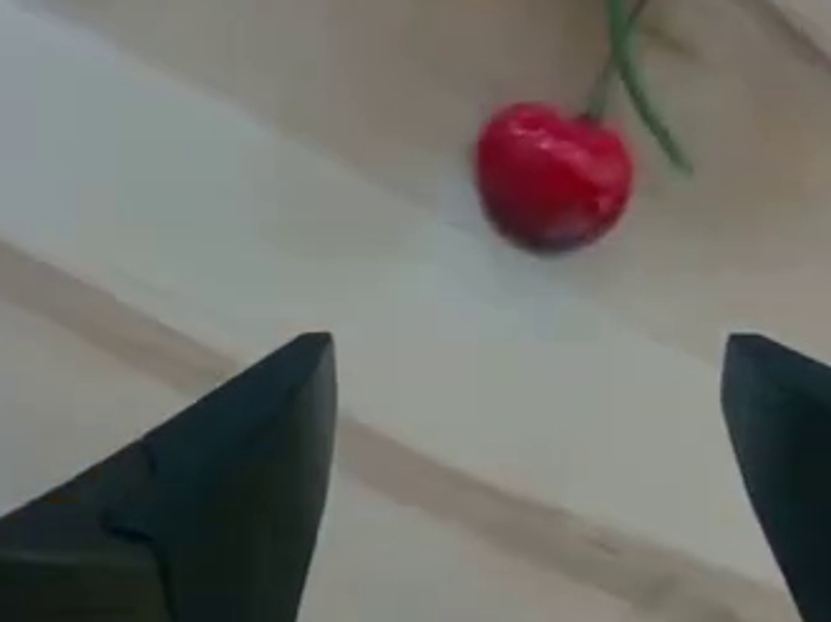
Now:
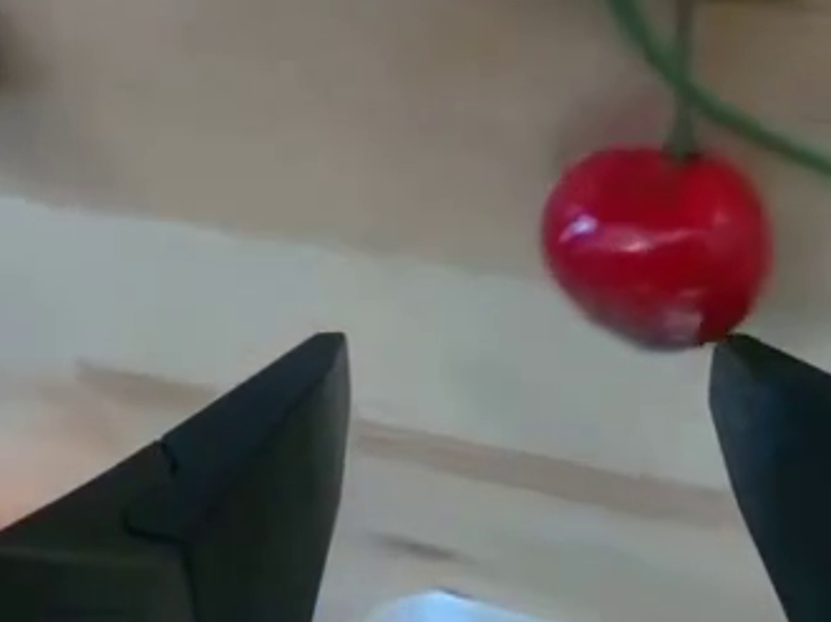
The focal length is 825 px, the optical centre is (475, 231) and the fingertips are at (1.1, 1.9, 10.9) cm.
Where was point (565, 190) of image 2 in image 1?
[511, 114]
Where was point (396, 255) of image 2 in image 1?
[315, 143]
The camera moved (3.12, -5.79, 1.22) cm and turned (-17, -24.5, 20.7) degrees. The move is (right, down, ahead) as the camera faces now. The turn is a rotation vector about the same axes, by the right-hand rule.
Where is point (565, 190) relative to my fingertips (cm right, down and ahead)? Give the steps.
In image 1: (511, 114)
Lens distortion: small
Corrected for the turn = (511, 114) rotated by (17, 24.5, -20.7) degrees = (805, -262)
Shift in y = -262 − 190 = -452 px
Pixels from centre = -262 − 231 = -493 px
Depth = (focal length × move down − pixels from centre × move ahead) ÷ shift = (825 × (-5.79) − (-493) × 1.22) ÷ (-452) = (-4776.75 − (-601.46)) ÷ (-452) = -4175.29 ÷ (-452) = 9.2 cm
Right of the camera = (x − centre x) × depth ÷ focal length = (565 − 475) × 9.2 ÷ 825 = 1.0 cm
Down from the camera = (y − centre y) × depth ÷ focal length = (190 − 231) × 9.2 ÷ 825 = -0.5 cm
Offset = (right, down, depth) − fingertips = (1.0, -0.5, 9.2) − (1.1, 1.9, 10.9) = (-0.1, -2.4, -1.7) cm
Is that point where the fingertips would close? no
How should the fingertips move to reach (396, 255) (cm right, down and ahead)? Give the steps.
In image 1: (315, 143)
Lens distortion: small
Corrected for the turn = (315, 143) rotated by (17, 24.5, -20.7) degrees = (599, -116)
Shift in y = -116 − 255 = -371 px
Pixels from centre = -116 − 231 = -347 px
Depth = (focal length × move down − pixels from centre × move ahead) ÷ shift = (825 × (-5.79) − (-347) × 1.22) ÷ (-371) = (-4776.75 − (-423.34)) ÷ (-371) = -4353.41 ÷ (-371) = 11.7 cm
Right of the camera = (x − centre x) × depth ÷ focal length = (396 − 475) × 11.7 ÷ 825 = -1.1 cm
Down from the camera = (y − centre y) × depth ÷ focal length = (255 − 231) × 11.7 ÷ 825 = 0.3 cm
Offset = (right, down, depth) − fingertips = (-1.1, 0.3, 11.7) − (1.1, 1.9, 10.9) = (-2.2, -1.6, 0.8) cm
Is that point where the fingertips would close? maybe
